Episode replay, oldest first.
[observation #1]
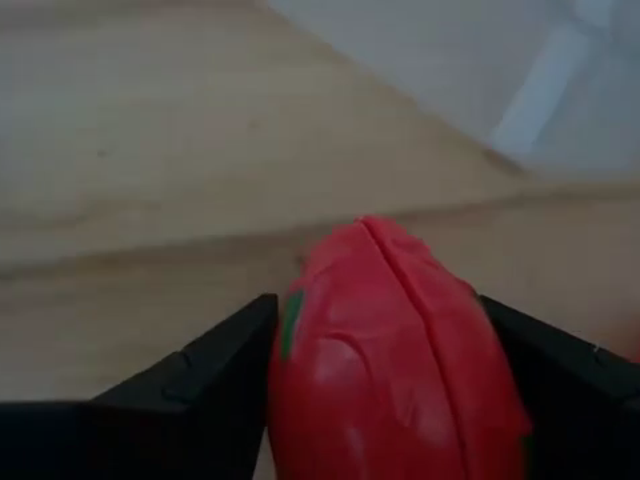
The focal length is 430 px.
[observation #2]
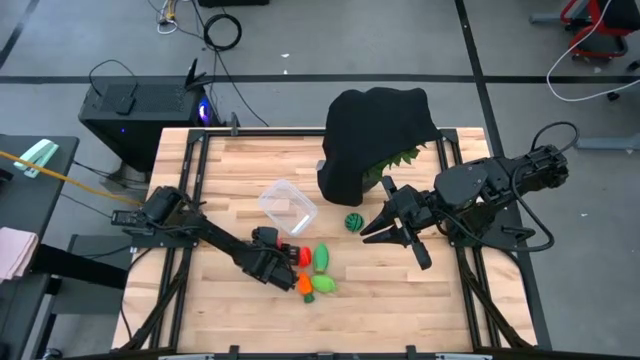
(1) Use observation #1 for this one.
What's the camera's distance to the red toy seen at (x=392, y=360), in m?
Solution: 0.071 metres, roughly.
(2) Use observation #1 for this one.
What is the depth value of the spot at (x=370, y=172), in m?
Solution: It's 0.121 metres away.
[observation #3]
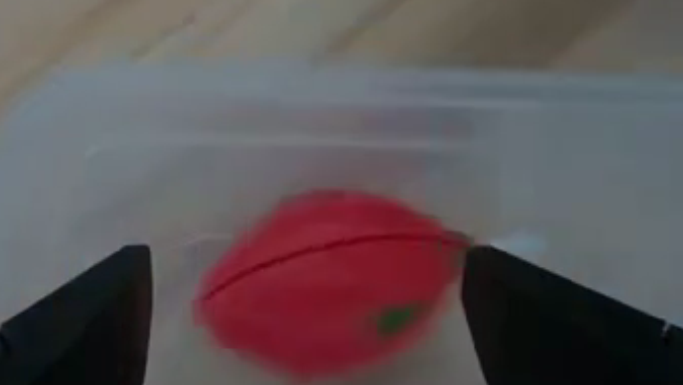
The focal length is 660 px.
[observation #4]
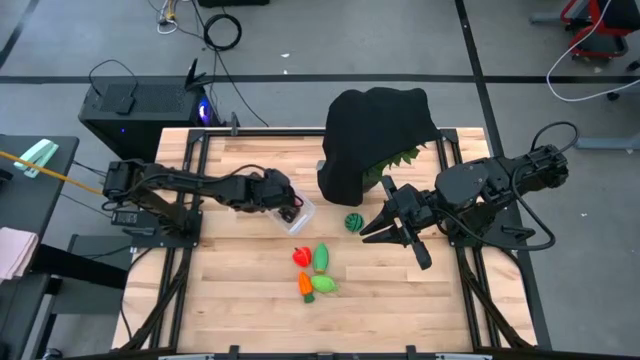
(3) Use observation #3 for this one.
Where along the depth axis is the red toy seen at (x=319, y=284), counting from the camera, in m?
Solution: That's 0.164 metres.
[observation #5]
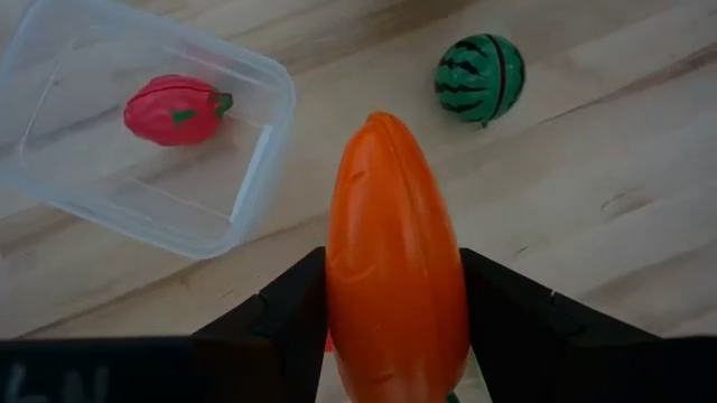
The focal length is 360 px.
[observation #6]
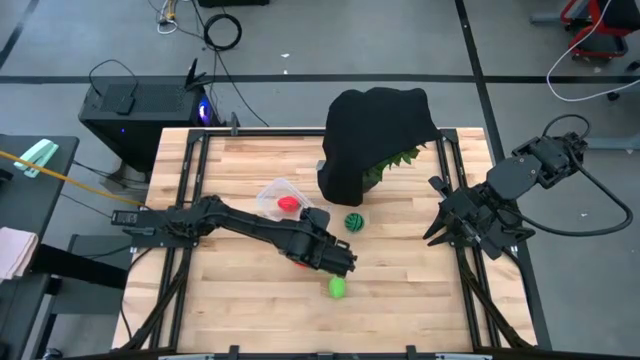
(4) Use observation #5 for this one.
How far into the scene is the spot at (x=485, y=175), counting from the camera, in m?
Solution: It's 0.289 metres away.
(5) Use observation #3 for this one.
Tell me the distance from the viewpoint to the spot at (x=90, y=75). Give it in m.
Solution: Roughly 0.222 metres from the viewpoint.
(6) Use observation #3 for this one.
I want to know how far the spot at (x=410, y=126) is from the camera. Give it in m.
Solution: Looks like 0.228 metres.
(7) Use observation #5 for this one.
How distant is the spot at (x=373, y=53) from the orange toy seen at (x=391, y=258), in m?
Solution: It's about 0.259 metres.
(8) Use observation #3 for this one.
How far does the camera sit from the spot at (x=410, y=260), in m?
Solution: It's about 0.167 metres away.
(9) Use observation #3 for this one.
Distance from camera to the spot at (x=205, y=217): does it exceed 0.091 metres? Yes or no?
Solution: Yes.
